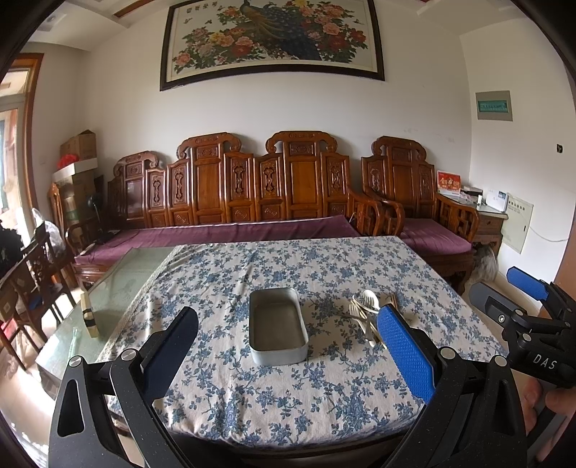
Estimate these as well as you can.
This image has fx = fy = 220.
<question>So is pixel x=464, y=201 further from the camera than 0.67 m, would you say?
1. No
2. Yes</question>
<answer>2</answer>
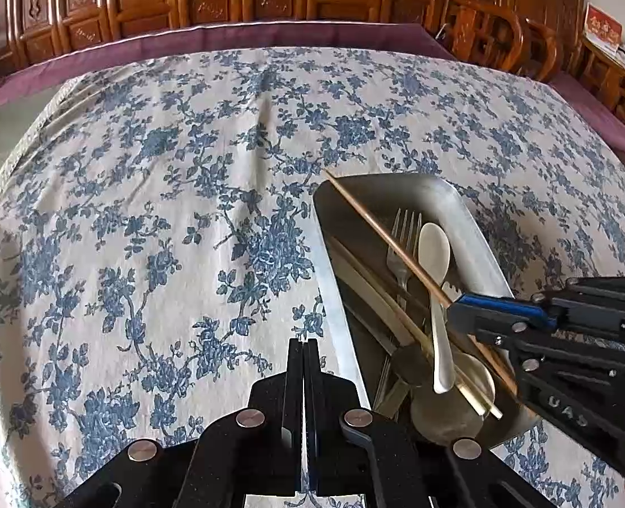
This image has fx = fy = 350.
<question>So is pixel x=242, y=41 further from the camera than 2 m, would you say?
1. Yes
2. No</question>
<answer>2</answer>
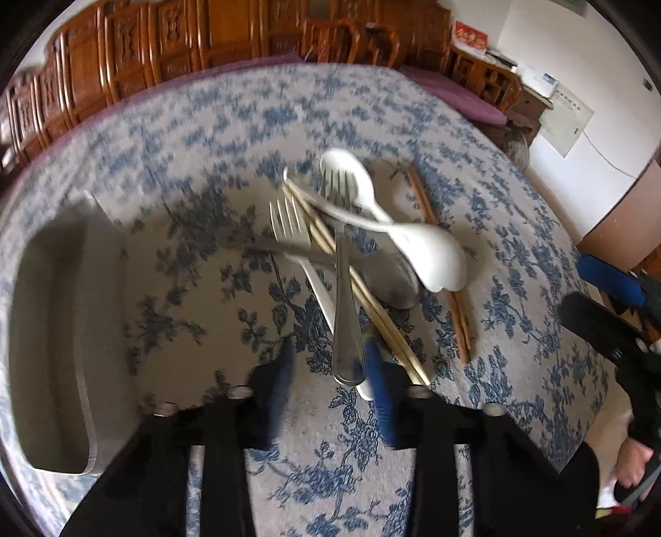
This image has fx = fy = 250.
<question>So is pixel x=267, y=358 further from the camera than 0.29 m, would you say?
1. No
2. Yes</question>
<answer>1</answer>
